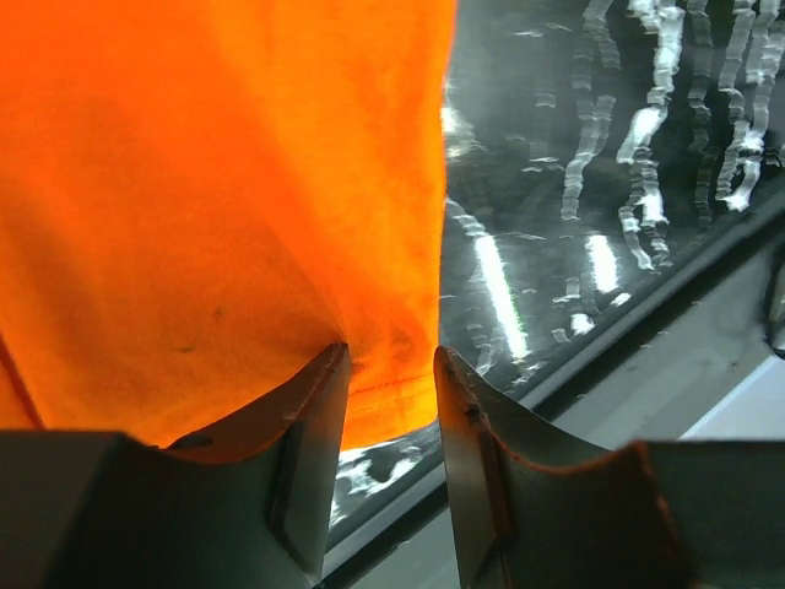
> how far the orange cloth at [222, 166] from gripper fingers
Reply in plain English.
I estimate 2.9 in.
